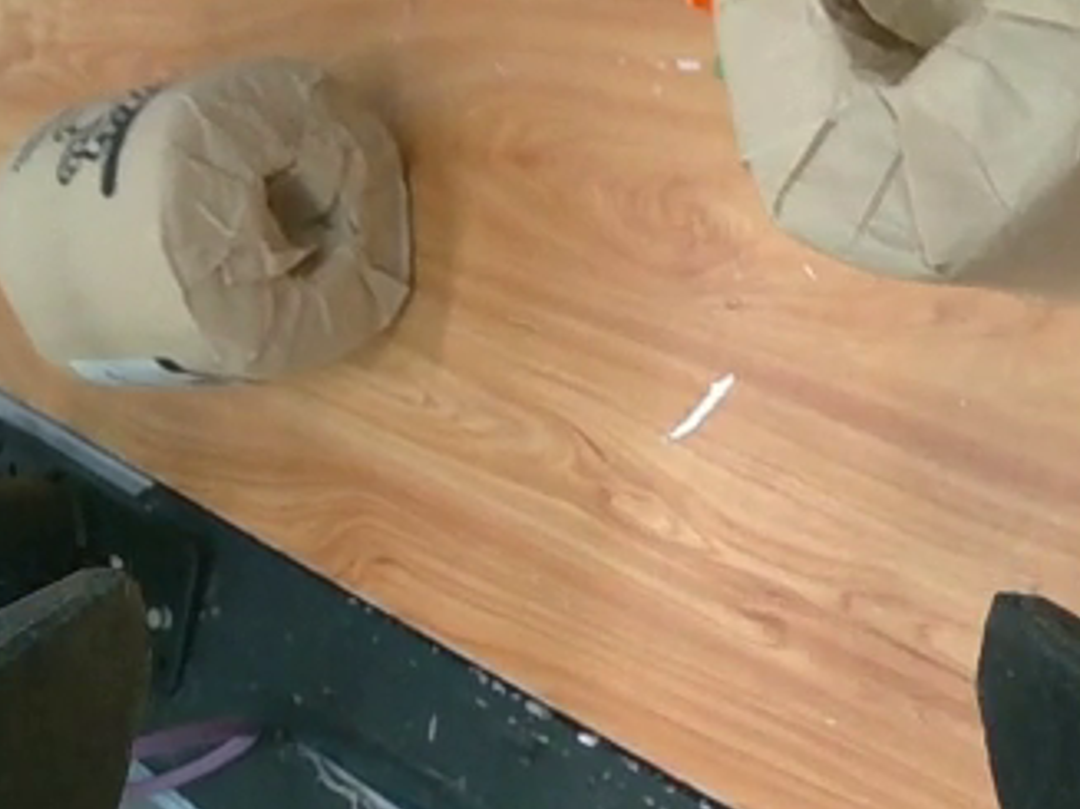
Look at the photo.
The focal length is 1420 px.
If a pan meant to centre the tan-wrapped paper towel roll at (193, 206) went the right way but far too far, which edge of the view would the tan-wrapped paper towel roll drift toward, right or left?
Right
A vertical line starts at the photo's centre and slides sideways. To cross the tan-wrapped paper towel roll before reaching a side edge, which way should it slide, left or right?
Left
